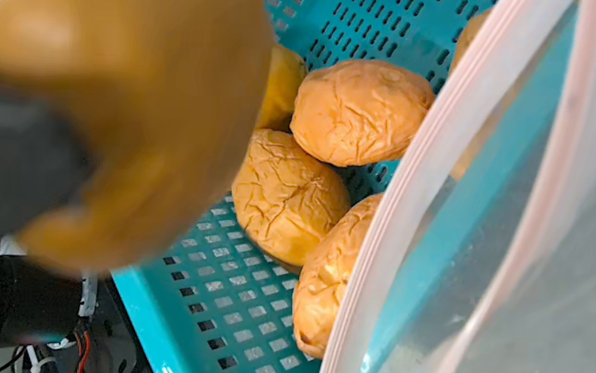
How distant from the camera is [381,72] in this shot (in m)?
0.26

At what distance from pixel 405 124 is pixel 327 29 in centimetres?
13.8

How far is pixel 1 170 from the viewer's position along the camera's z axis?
0.10 metres

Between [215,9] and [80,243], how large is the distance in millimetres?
51

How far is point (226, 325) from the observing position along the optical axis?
264mm

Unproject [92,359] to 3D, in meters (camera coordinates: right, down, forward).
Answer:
(-0.148, 0.119, 0.457)

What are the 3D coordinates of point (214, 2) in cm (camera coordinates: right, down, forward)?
(-1.6, -3.5, 10.6)

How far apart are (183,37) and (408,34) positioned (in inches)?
9.16

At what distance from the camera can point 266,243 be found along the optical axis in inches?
11.49

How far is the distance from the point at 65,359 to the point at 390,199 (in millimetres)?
447

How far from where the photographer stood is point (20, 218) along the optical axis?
4.07 inches

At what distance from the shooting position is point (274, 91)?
32.2 cm

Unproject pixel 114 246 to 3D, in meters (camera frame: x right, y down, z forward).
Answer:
(-0.035, 0.010, 0.118)

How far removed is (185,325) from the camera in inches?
10.10

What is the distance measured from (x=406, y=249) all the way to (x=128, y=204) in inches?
2.21

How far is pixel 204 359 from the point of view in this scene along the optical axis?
0.808ft

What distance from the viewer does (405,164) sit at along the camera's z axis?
3.44 inches
